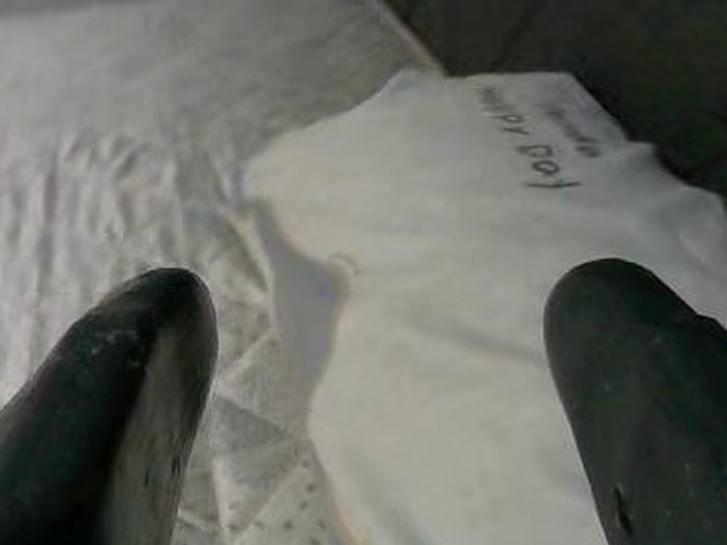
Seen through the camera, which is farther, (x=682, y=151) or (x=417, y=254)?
(x=682, y=151)

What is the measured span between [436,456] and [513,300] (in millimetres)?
93

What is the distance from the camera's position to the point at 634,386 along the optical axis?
0.08m

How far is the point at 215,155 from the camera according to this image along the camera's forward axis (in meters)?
0.84

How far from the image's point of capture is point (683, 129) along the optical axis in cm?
54.4

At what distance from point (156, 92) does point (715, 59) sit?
0.69m

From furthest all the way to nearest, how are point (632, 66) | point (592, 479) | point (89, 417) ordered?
point (632, 66), point (592, 479), point (89, 417)

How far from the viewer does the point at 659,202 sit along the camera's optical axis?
446 millimetres

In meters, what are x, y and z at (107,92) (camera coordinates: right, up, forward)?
(-0.339, 0.238, 0.974)

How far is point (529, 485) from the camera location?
1.057 ft

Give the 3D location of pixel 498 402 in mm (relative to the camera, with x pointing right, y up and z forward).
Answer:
(62, -61, 351)

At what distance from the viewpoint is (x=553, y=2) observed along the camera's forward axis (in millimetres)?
682

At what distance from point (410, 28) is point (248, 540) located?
0.79 metres

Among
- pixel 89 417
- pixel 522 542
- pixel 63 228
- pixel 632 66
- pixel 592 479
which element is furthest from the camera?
pixel 63 228

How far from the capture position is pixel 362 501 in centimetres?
34.8

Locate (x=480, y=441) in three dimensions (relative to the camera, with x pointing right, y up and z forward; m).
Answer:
(0.052, -0.076, 0.341)

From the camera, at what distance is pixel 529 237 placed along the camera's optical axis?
0.42 metres

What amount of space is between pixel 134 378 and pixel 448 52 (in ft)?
3.04

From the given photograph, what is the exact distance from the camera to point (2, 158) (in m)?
0.85

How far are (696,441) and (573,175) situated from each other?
410 millimetres

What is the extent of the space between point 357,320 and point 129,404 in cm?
34.6

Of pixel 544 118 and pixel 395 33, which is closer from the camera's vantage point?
pixel 544 118

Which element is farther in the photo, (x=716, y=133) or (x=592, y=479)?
(x=716, y=133)
